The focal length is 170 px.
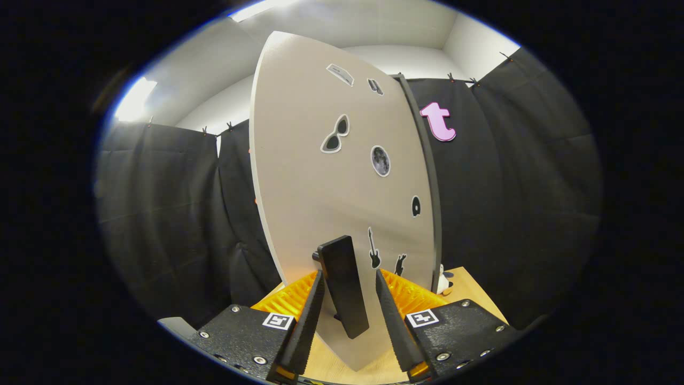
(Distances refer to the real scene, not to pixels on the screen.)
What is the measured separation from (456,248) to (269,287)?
47.94 inches

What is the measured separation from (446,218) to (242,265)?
1278mm

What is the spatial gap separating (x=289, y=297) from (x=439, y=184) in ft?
3.133

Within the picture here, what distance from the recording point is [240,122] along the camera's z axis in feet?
3.360

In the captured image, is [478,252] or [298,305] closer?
[298,305]

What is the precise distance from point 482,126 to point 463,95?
0.863 ft

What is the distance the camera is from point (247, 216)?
0.954 metres

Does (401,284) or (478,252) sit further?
(478,252)

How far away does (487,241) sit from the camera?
0.778m

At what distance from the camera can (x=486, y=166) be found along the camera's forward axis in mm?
748

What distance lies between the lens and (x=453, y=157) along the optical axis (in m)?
0.816

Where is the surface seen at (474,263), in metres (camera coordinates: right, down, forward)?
(0.804, 0.465, 0.815)

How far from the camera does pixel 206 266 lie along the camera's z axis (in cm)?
71.2

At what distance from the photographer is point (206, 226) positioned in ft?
2.640

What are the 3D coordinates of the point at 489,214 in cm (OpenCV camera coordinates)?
(82.5, 10.1, 76.7)

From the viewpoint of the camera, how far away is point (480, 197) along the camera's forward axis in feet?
2.569

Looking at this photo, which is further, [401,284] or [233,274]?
[233,274]

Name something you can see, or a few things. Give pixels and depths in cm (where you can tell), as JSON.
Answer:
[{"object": "wooden tabletop", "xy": [473, 291], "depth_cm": 50.5}, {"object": "shoe cabinet door", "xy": [315, 203]}]
